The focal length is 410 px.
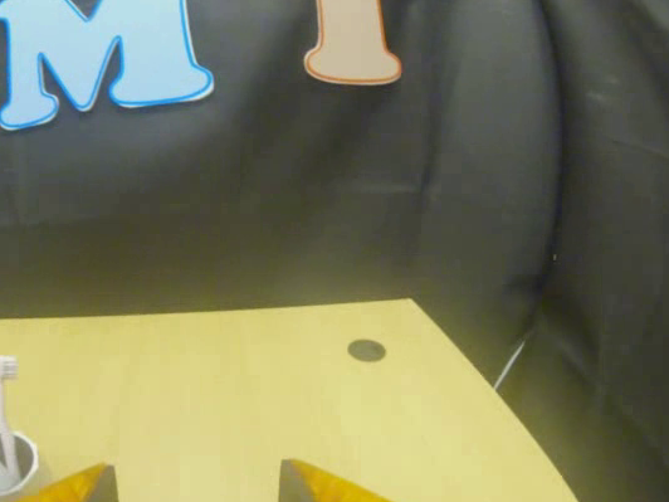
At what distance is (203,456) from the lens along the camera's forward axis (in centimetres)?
33.1

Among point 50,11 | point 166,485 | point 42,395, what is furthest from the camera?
point 50,11

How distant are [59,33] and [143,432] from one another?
0.650 m

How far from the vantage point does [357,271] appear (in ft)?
2.110

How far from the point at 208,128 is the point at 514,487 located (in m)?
0.613

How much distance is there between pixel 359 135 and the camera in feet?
1.838

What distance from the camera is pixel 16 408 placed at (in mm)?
334

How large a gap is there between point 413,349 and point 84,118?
60.5cm

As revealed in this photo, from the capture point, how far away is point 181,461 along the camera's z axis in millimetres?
319

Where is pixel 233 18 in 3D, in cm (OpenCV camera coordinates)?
(-10.6, -37.5, 47.2)

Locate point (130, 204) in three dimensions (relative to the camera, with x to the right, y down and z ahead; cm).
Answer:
(-29.6, -8.5, 54.0)

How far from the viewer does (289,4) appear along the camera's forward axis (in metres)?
0.478

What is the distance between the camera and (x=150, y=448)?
328 millimetres

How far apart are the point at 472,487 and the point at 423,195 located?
0.448 metres

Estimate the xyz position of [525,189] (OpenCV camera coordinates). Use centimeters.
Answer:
(32.6, -12.0, 61.8)

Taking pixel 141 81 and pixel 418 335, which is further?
pixel 418 335

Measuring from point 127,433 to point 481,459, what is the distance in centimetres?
37.8

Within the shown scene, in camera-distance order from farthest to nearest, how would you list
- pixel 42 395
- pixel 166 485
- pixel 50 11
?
1. pixel 50 11
2. pixel 42 395
3. pixel 166 485

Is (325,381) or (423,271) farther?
(423,271)

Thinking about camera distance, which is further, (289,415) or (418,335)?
(418,335)

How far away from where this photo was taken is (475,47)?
0.542 meters

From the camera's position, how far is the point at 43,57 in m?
0.439

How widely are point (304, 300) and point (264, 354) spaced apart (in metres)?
0.151
